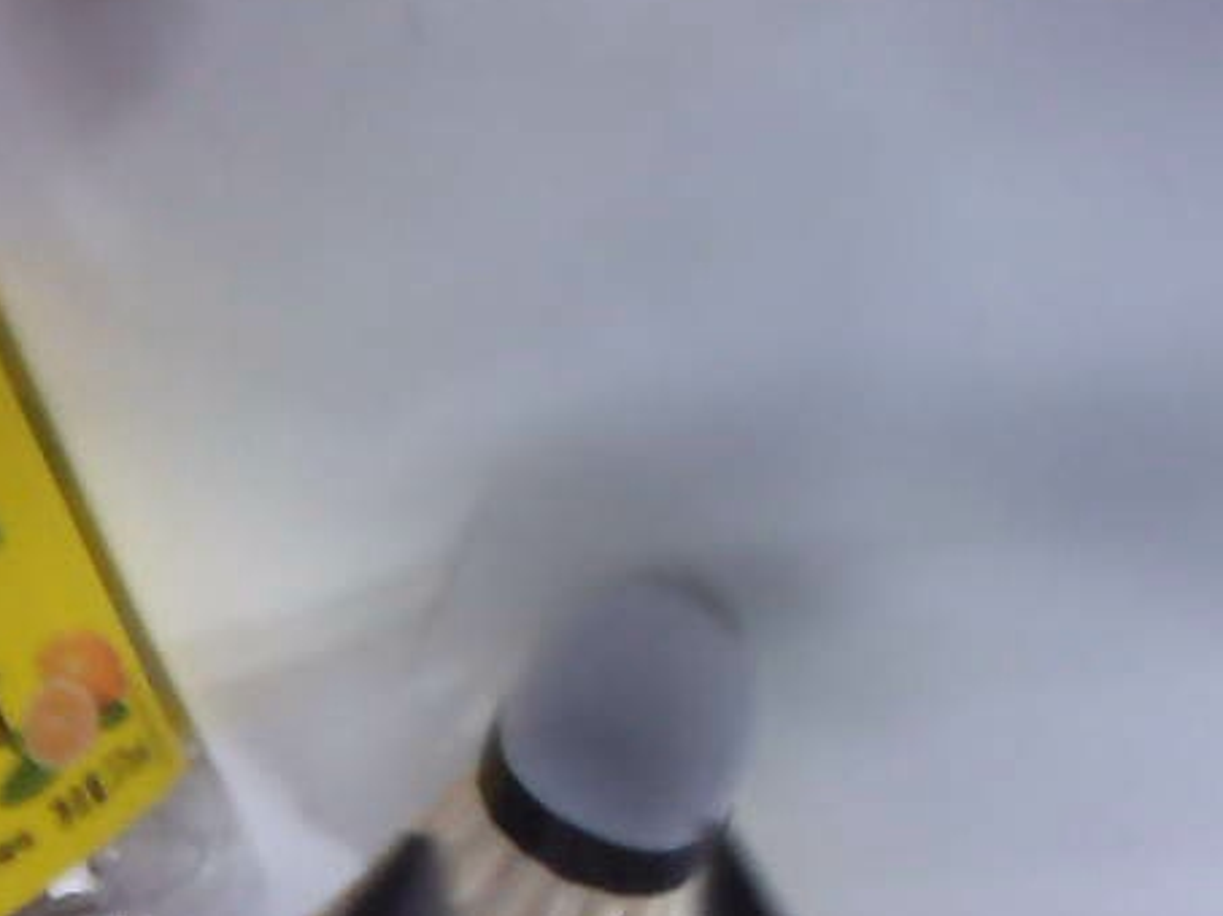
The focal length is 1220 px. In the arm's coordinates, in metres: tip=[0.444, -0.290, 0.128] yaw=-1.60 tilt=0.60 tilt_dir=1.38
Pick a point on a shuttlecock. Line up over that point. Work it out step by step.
Shuttlecock: at (630, 666)
Spot straight below the gripper: (827, 613)
Offset right in the image ≈ -0.023 m
Offset up in the image ≈ -0.014 m
Image right, in the arm's axes = (cos(yaw), sin(yaw)) = (cos(-1.60), sin(-1.60)) = (-0.029, -1.000)
Image up, in the arm's axes = (-sin(yaw), cos(yaw)) = (1.000, -0.029)
Move = offset right × image right + offset up × image up = -0.023 × (-0.029, -1.000) + (-0.014) × (1.000, -0.029) = (-0.013, 0.023) m
Goal = tip + move = (0.444, -0.290) + (-0.013, 0.023) = (0.431, -0.267) m
Length of the move = √((-0.013)² + 0.023²) = 0.026 m
Lined up before moving (within 0.02 m)? 0.026 ≥ 0.02, so no
